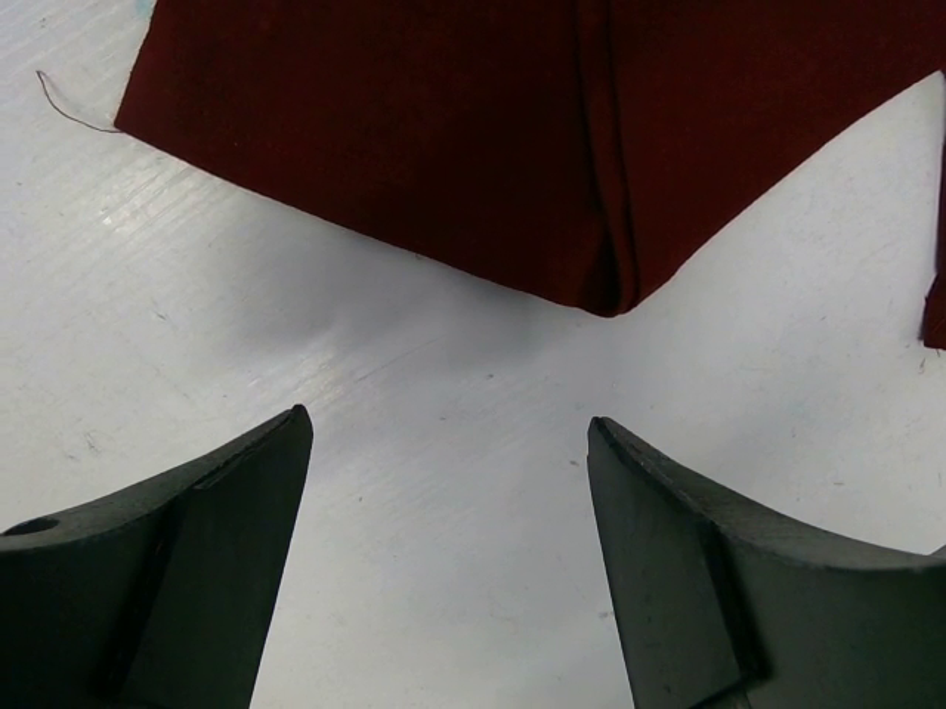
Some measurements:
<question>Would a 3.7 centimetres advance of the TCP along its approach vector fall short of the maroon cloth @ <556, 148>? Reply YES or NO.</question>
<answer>YES</answer>
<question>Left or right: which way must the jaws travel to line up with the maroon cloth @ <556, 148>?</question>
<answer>right</answer>
